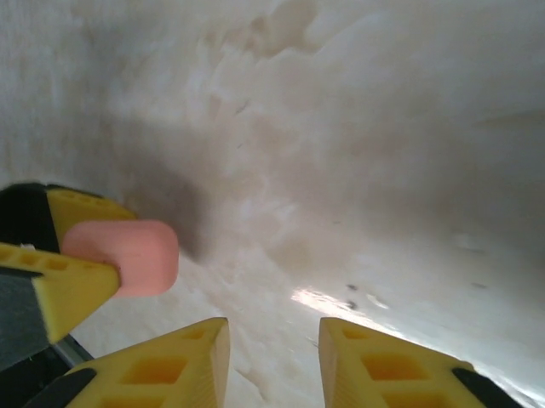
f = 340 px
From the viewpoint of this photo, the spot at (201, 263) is 21.3 cm away.
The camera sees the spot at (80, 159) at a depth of 30.2 cm.
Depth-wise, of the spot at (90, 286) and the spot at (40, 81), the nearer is the spot at (90, 286).
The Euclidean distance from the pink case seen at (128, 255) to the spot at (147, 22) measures 16.4 cm.
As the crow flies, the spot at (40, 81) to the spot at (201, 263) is 28.7 cm.
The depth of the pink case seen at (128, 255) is 17.6 cm.
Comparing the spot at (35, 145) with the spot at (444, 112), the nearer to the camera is the spot at (444, 112).
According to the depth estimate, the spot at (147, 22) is 23.0 cm from the camera.
